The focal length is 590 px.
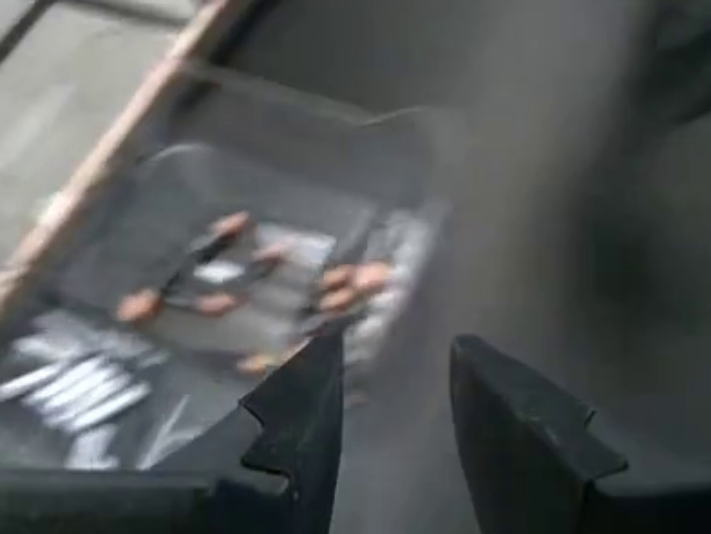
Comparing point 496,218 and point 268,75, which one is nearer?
point 496,218

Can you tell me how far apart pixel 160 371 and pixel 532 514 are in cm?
34.8

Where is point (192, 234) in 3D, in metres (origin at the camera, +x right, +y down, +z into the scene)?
(-0.119, -0.024, 0.426)

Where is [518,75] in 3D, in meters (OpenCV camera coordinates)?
(0.127, -0.150, 0.459)

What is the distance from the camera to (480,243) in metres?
0.400

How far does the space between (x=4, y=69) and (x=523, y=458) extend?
80.59 inches

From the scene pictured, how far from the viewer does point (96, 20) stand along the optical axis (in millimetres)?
1762

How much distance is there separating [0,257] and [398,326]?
4.566 feet

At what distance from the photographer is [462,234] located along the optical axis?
0.404 meters

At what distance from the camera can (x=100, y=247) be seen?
42.9cm

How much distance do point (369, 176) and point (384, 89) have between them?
83mm

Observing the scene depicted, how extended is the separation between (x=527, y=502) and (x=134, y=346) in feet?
1.189

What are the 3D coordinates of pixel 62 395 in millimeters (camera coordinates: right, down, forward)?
(-193, 85, 380)

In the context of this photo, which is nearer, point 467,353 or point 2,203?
point 467,353

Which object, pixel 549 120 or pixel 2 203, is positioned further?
pixel 2 203

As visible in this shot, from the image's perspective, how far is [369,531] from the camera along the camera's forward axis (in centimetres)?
33.1

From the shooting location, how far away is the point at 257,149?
45.4 centimetres

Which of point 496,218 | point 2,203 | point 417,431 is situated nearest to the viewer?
point 417,431

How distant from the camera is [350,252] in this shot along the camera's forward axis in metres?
0.406

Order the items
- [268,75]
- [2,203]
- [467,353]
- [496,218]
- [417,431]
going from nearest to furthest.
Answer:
[467,353]
[417,431]
[496,218]
[268,75]
[2,203]

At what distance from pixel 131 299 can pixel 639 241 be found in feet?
1.139

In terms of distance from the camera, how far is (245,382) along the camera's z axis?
1.223 ft

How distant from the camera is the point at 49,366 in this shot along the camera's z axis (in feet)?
1.280
